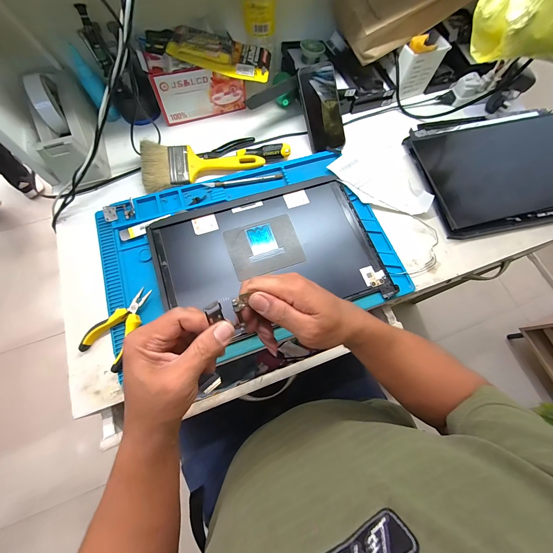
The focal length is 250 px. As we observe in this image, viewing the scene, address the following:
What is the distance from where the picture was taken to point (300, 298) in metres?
0.253

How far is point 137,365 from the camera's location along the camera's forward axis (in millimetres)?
224

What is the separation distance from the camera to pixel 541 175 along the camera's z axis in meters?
0.548

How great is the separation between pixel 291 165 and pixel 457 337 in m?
1.209

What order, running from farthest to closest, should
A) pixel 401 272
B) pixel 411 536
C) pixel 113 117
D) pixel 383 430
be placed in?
1. pixel 113 117
2. pixel 401 272
3. pixel 383 430
4. pixel 411 536

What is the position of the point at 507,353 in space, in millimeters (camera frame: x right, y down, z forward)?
(1011, 339, 1113)

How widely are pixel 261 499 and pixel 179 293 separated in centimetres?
28.2

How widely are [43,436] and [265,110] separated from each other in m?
1.476

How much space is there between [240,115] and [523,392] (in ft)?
4.918

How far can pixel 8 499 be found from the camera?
0.927 meters

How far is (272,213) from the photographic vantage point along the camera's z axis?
1.501 ft

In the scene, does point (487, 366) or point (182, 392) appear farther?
point (487, 366)

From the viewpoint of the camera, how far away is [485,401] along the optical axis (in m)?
0.299

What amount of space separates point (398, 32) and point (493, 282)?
1.241 meters

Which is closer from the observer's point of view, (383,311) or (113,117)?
(383,311)

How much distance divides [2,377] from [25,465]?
1.232ft

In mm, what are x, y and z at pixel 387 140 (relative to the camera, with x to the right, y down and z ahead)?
(248, -305, 569)

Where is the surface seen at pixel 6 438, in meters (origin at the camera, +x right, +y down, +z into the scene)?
(-1.080, 0.648, 1.018)

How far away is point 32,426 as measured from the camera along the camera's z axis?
41.80 inches

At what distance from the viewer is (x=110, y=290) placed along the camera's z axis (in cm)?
40.6

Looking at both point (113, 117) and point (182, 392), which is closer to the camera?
point (182, 392)

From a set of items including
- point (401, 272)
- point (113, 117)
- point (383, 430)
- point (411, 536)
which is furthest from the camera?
point (113, 117)

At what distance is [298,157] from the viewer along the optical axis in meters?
0.520
